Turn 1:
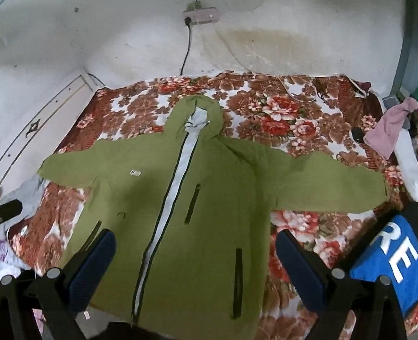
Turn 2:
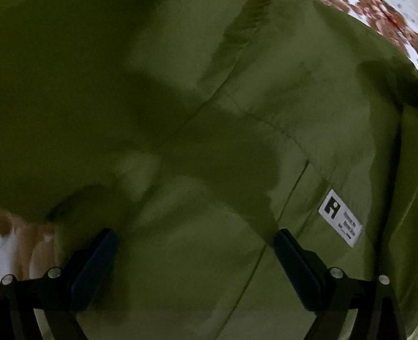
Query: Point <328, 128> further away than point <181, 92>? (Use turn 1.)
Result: No
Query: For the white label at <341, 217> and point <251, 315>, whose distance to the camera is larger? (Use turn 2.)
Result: The white label at <341, 217>
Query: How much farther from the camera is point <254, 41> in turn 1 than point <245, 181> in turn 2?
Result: 76.1 cm
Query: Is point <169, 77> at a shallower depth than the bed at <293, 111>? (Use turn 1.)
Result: No
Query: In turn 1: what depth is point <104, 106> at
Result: 112.0 cm
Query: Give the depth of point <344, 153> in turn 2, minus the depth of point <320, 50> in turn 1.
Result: -66.1 cm
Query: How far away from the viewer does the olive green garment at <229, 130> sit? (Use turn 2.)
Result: 12.3 cm
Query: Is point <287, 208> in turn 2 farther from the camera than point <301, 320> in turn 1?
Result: No
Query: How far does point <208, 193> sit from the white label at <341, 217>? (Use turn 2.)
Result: 10.5 cm
